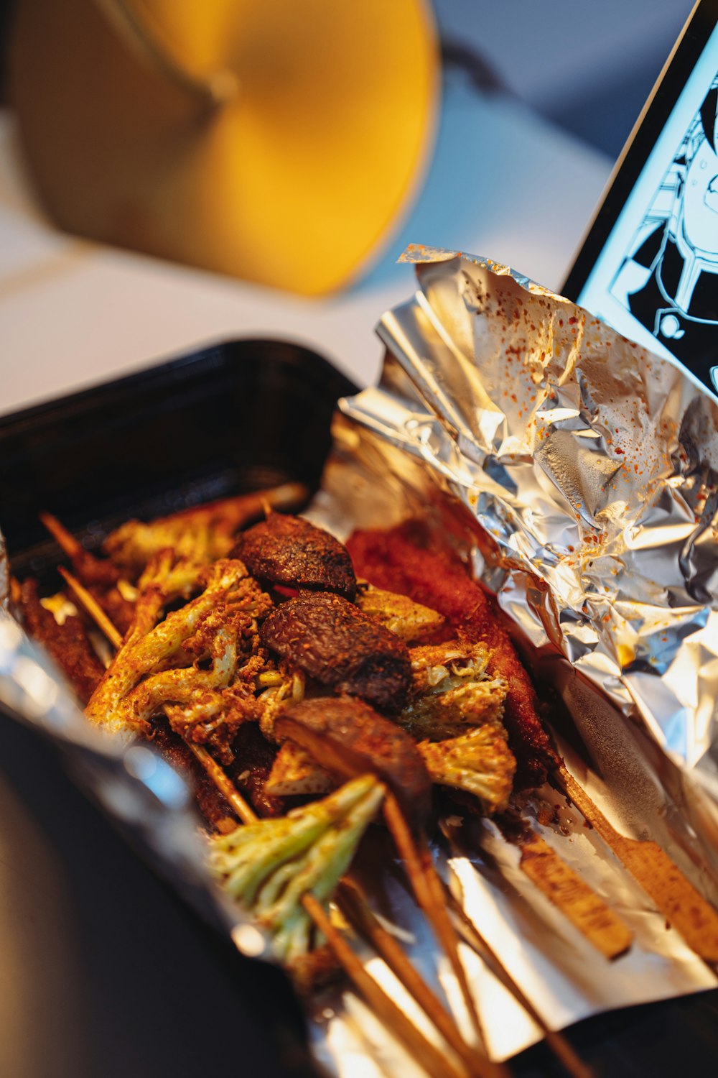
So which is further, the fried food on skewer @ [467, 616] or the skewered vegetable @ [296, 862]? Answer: The fried food on skewer.
